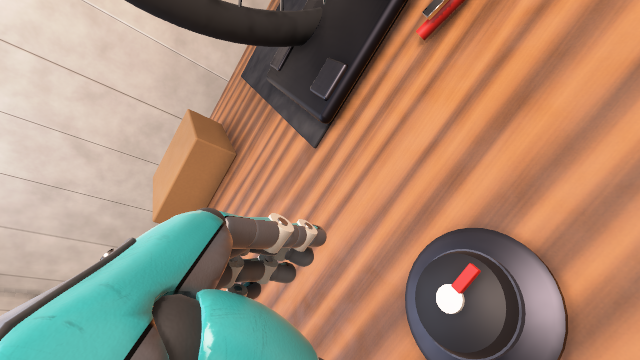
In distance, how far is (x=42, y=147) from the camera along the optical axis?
4.942ft

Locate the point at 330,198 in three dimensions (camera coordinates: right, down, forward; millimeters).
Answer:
(14, 25, 426)

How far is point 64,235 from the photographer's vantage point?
5.706ft

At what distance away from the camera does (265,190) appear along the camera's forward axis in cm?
57.3

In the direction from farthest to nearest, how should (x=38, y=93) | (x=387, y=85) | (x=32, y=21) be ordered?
(x=38, y=93)
(x=32, y=21)
(x=387, y=85)

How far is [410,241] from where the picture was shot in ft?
1.020

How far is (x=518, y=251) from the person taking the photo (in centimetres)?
23.0

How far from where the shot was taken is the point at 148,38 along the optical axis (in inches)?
58.16

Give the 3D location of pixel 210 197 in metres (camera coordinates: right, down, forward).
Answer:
(-0.263, 0.042, 0.754)

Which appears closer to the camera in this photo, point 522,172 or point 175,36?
point 522,172

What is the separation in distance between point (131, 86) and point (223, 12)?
1.305 meters

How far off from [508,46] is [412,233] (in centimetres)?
20.1

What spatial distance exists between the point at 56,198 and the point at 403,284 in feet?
6.467

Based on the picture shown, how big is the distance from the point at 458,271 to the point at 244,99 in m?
0.722

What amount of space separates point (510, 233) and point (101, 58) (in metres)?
1.762

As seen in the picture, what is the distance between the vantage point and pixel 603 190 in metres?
0.212

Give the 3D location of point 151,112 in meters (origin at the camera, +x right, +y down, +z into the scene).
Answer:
(-0.874, -0.350, 1.630)

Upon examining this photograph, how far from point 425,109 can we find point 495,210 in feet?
0.464

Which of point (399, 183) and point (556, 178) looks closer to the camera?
point (556, 178)

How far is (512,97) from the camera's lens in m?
0.281

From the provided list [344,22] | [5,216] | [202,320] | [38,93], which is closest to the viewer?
[202,320]

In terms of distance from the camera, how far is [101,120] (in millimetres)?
1555

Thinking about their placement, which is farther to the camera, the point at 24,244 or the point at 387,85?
the point at 24,244
